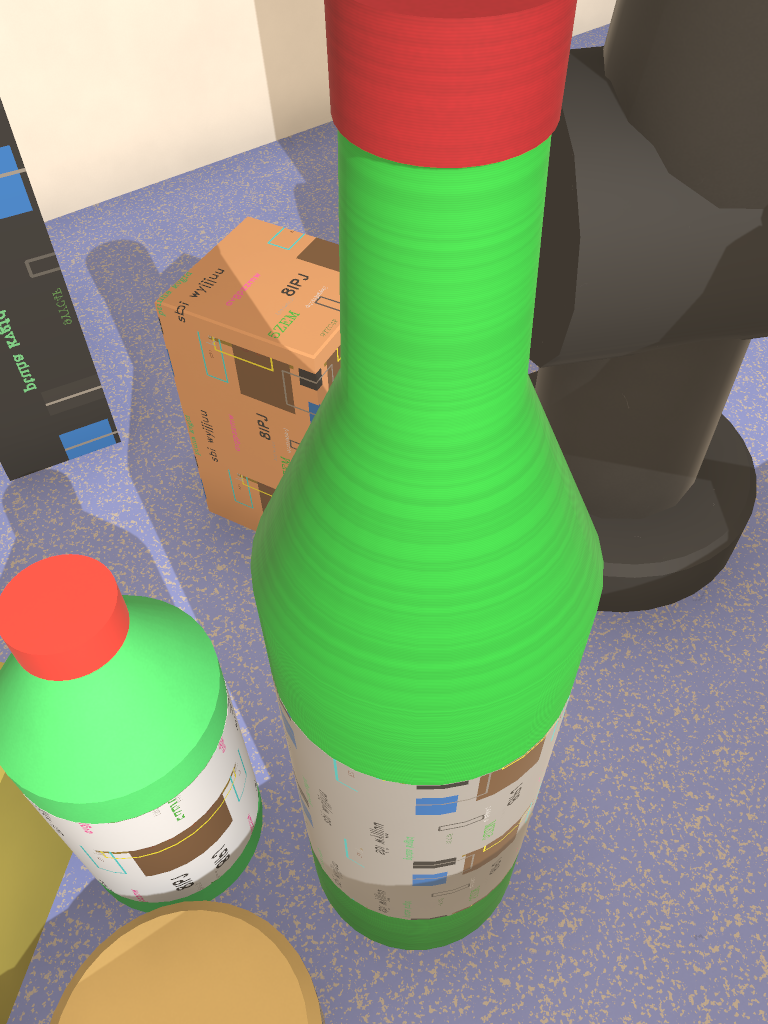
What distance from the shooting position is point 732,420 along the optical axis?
475mm

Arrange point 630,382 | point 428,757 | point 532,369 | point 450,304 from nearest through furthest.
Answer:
point 450,304 < point 428,757 < point 630,382 < point 532,369

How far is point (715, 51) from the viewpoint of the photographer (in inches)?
8.86

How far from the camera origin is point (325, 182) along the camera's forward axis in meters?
0.626

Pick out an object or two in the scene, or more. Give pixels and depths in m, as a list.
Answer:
- bottle (125, 735): 0.236 m

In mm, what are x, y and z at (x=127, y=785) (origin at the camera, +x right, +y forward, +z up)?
(-69, 239, -74)

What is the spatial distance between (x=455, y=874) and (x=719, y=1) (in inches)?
9.32

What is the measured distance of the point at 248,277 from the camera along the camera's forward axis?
0.348 m

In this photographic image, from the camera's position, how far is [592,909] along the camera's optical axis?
0.322 meters

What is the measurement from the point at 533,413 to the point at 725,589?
0.291 metres

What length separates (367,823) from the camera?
223 millimetres

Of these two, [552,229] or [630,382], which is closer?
[552,229]

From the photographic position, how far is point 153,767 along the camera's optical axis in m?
0.241

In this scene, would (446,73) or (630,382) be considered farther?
(630,382)

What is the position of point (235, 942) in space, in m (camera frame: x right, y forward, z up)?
(-0.047, 0.284, -0.137)

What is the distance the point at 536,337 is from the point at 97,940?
0.266 metres

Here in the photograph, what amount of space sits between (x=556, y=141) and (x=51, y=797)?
237 millimetres

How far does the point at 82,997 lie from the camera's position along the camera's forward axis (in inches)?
10.80
